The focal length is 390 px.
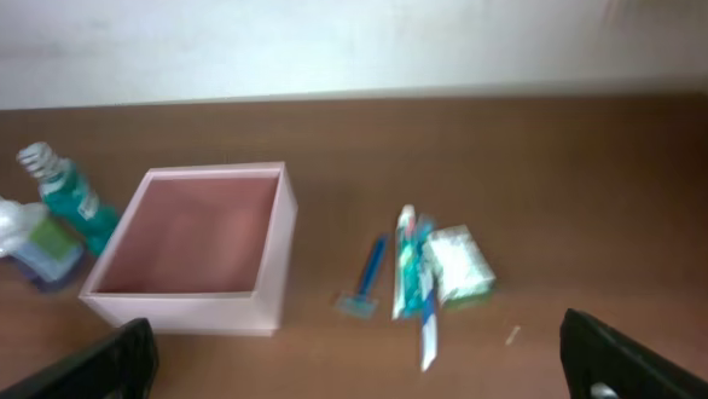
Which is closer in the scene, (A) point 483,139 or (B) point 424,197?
(B) point 424,197

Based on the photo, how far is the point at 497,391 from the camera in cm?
40.4

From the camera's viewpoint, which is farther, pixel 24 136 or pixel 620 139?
pixel 24 136

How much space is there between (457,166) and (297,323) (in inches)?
13.55

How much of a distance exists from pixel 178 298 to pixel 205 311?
34 millimetres

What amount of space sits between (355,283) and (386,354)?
9.6 cm

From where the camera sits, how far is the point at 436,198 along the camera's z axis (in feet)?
1.912

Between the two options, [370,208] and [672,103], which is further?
[672,103]

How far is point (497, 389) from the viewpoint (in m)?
0.405

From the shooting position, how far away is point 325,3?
64.1cm

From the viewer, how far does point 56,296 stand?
50.9 centimetres

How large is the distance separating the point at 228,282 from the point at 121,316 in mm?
126

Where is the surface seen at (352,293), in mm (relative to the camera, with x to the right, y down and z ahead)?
(-2, 116, 488)

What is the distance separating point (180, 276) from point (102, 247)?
12.5 centimetres

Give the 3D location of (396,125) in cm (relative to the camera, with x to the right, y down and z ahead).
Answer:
(7.7, -13.4, 70.7)

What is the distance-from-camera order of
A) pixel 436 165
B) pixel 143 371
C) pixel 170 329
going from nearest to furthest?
1. pixel 143 371
2. pixel 170 329
3. pixel 436 165

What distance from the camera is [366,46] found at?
2.270 ft

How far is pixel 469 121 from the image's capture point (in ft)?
2.291

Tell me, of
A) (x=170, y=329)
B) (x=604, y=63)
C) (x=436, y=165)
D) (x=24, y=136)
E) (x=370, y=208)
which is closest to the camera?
(x=170, y=329)

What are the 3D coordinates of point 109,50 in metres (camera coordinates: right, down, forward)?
(-0.468, -0.286, 0.729)

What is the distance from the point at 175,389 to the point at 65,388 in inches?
16.67

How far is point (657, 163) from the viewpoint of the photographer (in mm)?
602

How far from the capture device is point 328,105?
75.9 centimetres
